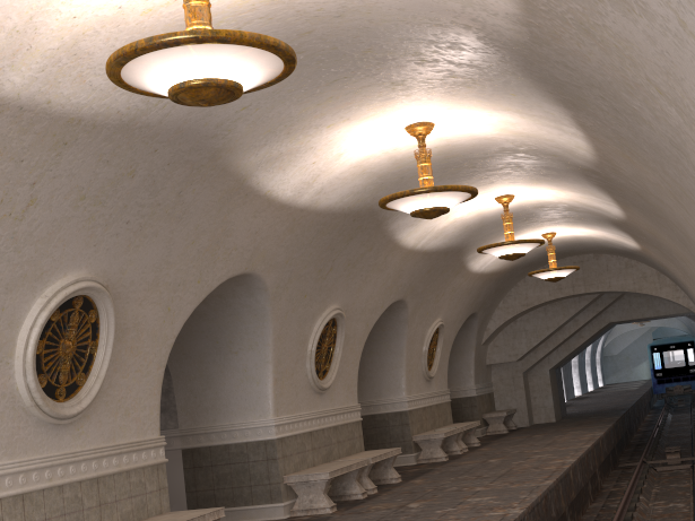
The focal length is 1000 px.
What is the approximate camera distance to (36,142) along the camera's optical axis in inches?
274

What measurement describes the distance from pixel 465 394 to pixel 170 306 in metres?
14.9

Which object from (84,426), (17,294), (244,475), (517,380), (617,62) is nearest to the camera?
(617,62)

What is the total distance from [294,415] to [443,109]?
5084 millimetres

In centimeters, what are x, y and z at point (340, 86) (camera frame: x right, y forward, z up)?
(-5, 854, 147)

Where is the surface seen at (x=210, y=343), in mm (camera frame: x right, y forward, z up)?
(-1678, 12479, -1020)

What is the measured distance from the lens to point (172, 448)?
502 inches

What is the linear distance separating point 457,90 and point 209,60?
4.05m

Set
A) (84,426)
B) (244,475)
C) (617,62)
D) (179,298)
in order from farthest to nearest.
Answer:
(244,475) > (179,298) > (84,426) > (617,62)

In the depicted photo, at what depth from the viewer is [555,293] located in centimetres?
2375

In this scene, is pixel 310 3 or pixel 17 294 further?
pixel 17 294

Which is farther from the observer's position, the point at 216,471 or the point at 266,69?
the point at 216,471

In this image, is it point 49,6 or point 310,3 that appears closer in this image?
point 49,6

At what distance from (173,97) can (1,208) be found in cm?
225

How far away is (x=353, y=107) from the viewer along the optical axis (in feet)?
30.1

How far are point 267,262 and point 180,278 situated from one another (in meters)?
1.73

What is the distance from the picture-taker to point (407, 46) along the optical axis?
761 centimetres

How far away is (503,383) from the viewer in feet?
84.0

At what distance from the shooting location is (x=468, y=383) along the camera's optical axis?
23707 mm

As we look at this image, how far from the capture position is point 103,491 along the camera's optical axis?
28.7ft

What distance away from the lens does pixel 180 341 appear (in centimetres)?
1256

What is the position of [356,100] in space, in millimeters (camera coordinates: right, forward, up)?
(85, 8974, 1422)

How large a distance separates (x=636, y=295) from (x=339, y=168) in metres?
16.7
